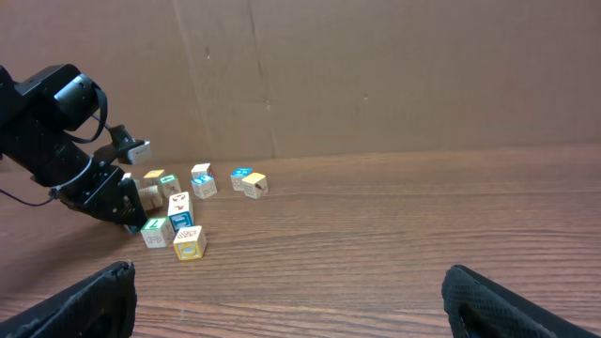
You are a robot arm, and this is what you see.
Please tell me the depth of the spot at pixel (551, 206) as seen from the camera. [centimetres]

The depth is 39.5 cm.

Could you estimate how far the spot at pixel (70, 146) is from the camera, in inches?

Around 14.9 in.

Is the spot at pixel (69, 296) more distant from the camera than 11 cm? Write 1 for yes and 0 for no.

0

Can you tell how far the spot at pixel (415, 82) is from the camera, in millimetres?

Roughly 545 mm from the viewpoint.

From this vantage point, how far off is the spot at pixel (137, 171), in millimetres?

690 mm.

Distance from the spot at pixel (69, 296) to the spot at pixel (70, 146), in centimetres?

It's about 39.1 cm.

